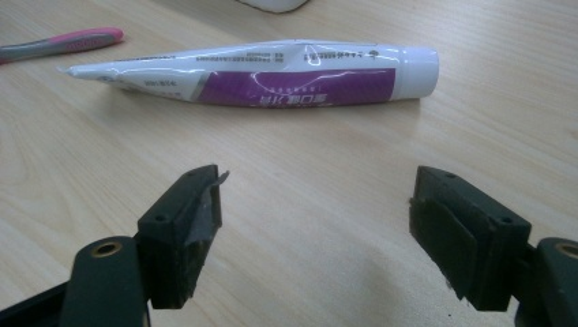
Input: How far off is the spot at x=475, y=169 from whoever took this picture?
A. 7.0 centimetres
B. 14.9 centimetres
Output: B.
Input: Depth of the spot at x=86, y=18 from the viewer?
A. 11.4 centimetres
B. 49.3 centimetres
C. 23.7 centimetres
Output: C.
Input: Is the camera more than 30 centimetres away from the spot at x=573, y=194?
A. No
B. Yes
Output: A.
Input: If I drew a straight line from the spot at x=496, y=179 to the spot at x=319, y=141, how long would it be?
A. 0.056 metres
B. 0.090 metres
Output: B.
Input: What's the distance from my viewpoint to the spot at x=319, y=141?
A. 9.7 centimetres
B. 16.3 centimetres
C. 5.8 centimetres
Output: B.
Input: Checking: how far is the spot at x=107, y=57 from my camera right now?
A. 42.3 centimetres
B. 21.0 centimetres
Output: B.
